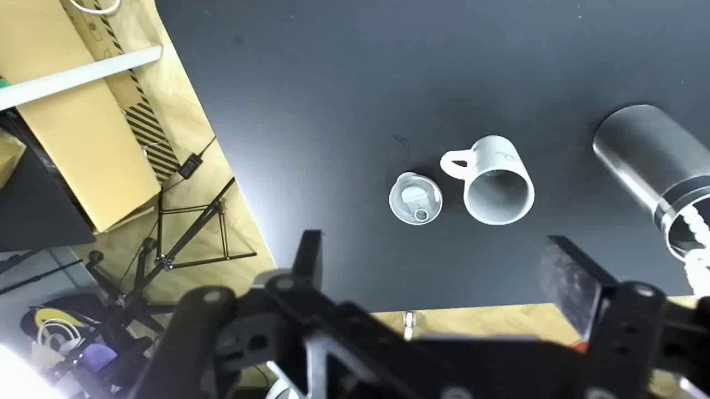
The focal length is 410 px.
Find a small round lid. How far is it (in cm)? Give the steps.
Location: (415, 198)
Edges: (392, 187), (439, 213)
Size in pixels = sqrt((439 - 392)^2 + (213 - 187)^2) = 54 px
Physical size ≈ 9.0 cm
Depth = focal length * physical size / size in pixels = 410 * 9.0 / 54 = 68.3 cm
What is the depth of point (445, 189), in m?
0.67
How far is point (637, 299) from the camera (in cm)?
11.1
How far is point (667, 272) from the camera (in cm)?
66.7
